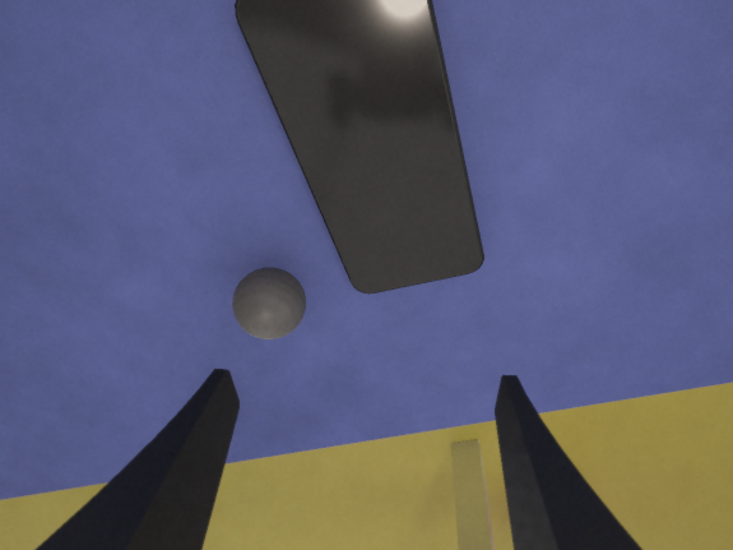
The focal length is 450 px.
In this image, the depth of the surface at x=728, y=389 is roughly 136 centimeters.
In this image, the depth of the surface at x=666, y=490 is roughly 173 centimeters.
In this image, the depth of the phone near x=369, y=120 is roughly 19 centimeters.
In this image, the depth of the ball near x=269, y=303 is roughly 23 centimeters.
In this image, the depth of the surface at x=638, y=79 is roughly 18 centimeters.
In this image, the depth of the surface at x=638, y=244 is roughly 23 centimeters.
